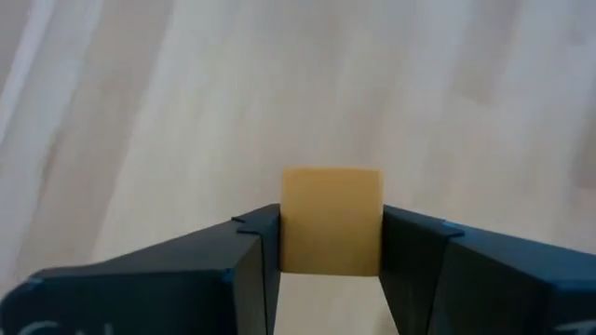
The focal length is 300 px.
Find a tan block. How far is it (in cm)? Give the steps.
Position in the image: (331, 196)
Opposite edges: (329, 273), (333, 168)
Span in pixels = sqrt((333 - 329)^2 + (273 - 168)^2) = 105 px
Physical span: about 3.1 cm
Distance = focal length * physical span / span in pixels = 300 * 3.1 / 105 = 8.9 cm
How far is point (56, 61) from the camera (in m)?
0.22
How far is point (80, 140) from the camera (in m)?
0.22
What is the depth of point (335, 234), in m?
0.09
